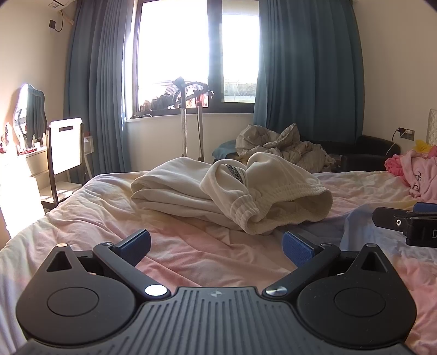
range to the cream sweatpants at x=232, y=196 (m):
0.33
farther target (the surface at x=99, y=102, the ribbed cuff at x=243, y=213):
surface at x=99, y=102
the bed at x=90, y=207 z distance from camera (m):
0.43
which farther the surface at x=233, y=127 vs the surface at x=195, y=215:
surface at x=233, y=127
